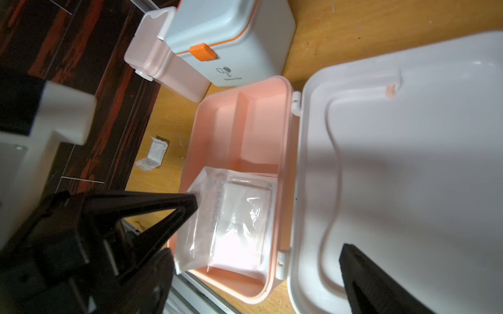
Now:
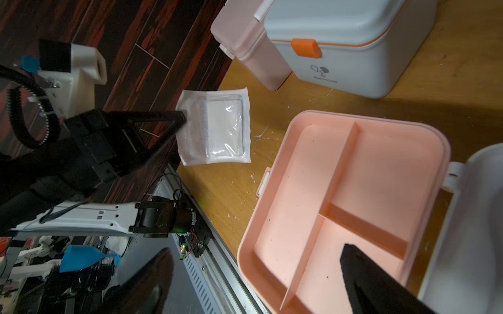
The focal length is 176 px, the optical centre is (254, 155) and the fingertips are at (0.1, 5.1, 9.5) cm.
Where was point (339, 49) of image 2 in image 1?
[224, 46]
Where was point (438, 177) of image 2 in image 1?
[287, 106]
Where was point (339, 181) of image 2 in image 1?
[241, 141]
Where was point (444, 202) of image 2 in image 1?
[297, 125]
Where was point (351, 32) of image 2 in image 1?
[225, 29]
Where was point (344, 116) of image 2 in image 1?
[231, 90]
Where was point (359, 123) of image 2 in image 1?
[242, 92]
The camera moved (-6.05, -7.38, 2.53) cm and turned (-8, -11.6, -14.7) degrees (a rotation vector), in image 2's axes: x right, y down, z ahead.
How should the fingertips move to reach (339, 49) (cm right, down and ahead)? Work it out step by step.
In image 1: (224, 46)
Lens distortion: small
With the camera's turn undone = (224, 46) rotated by (8, 11.6, 14.7) degrees = (293, 8)
Disparity in x = 293 - 339 = -46 px
Pixels from centre = 293 - 254 = 39 px
Depth = (focal length * move right - pixels from centre * move ahead) / disparity = (176 * (-6.05) - 39 * 2.53) / (-46) = (-1064.8 - 98.67) / (-46) = -1163.47 / (-46) = 25.3 cm
Right of the camera ~ 12.1 cm
Down from the camera ~ -14.4 cm
Offset = (right, down, depth) - fingertips = (12.1, -14.4, 25.3) - (0.1, 5.1, 9.5) = (12.0, -19.5, 15.8) cm
Between the fingers? no
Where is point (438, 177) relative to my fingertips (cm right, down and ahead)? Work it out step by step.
In image 1: (287, 106)
Lens distortion: small
With the camera's turn undone = (287, 106) rotated by (8, 11.6, 14.7) degrees = (345, 90)
Disparity in x = 345 - 438 = -93 px
Pixels from centre = 345 - 254 = 91 px
Depth = (focal length * move right - pixels from centre * move ahead) / disparity = (176 * (-6.05) - 91 * 2.53) / (-93) = (-1064.8 - 230.23) / (-93) = -1295.03 / (-93) = 13.9 cm
Right of the camera ~ 14.6 cm
Down from the camera ~ 1.6 cm
Offset = (right, down, depth) - fingertips = (14.6, 1.6, 13.9) - (0.1, 5.1, 9.5) = (14.5, -3.5, 4.4) cm
Between the fingers? no
